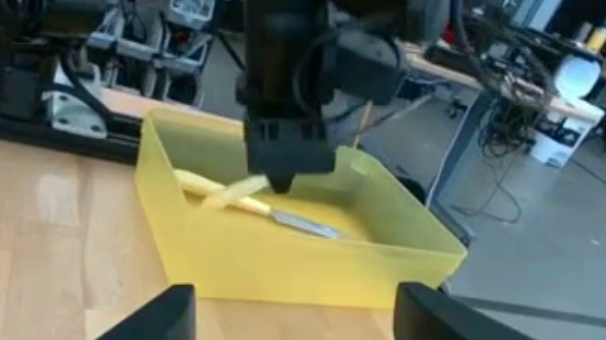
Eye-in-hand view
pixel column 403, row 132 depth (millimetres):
3926
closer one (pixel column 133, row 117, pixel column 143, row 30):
pixel column 133, row 117
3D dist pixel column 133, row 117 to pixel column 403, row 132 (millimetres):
3439
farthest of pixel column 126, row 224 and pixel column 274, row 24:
pixel column 126, row 224
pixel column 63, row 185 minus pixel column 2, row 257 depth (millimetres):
105
